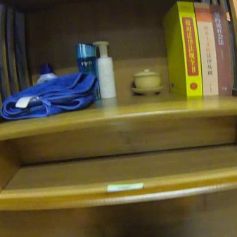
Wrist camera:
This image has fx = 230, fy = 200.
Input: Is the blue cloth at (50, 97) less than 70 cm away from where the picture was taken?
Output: yes
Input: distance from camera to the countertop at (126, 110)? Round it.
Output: 37 cm
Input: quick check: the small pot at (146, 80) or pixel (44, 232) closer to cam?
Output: pixel (44, 232)
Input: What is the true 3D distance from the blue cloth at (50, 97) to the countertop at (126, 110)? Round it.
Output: 16 cm
